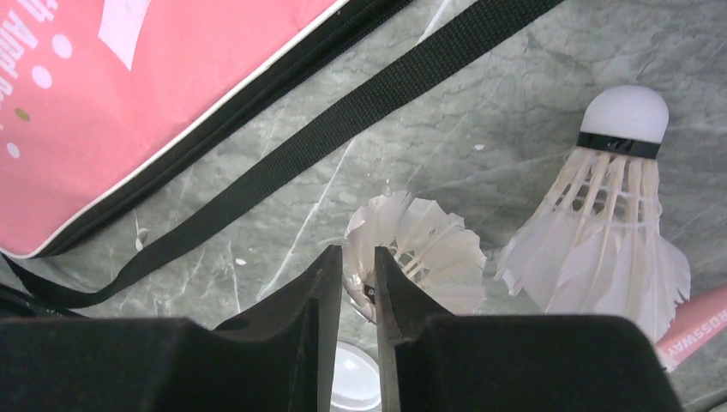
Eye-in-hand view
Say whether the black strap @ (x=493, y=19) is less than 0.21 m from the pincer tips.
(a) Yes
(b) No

a

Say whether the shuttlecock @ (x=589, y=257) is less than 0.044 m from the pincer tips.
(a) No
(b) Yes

a

